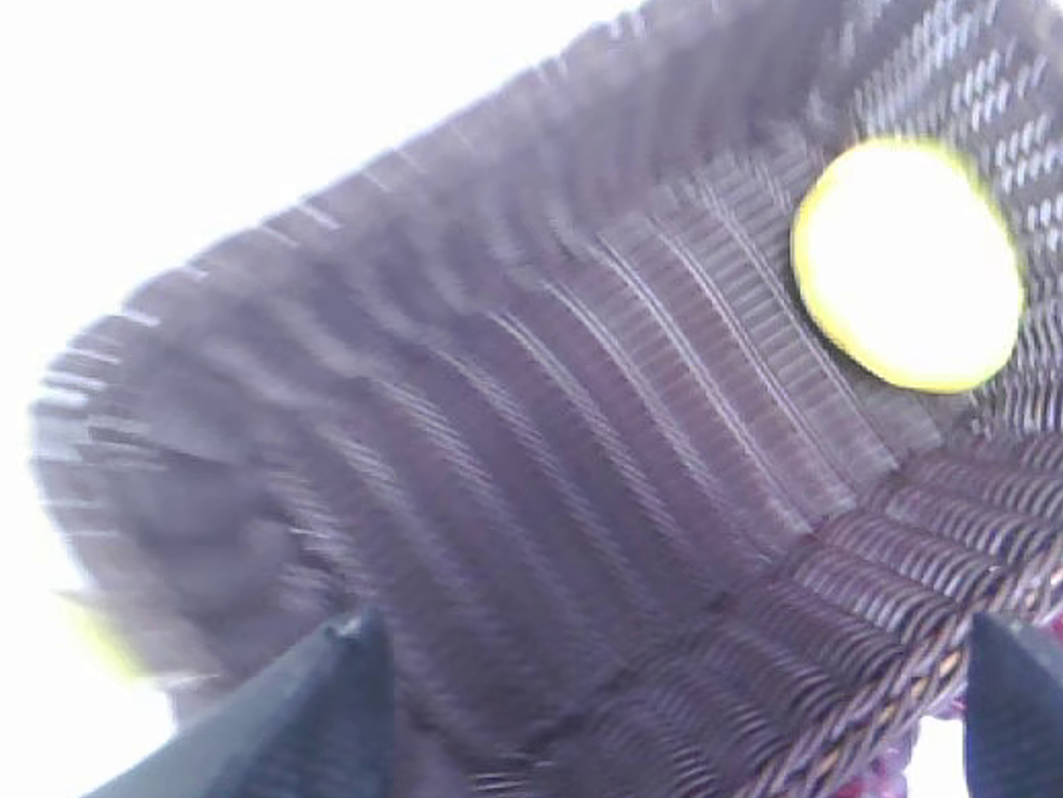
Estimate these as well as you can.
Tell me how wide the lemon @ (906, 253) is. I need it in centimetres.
~7.9 cm
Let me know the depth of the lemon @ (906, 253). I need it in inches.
~15.1 in
